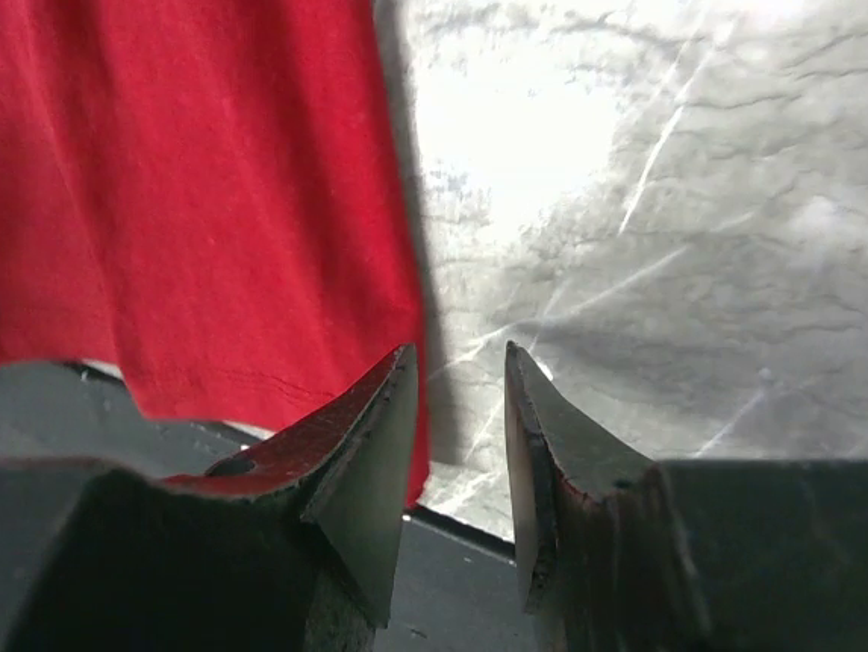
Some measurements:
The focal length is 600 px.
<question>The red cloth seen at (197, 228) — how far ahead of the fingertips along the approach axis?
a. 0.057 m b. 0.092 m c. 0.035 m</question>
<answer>a</answer>
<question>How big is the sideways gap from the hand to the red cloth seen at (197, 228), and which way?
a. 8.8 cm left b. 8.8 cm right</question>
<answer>a</answer>
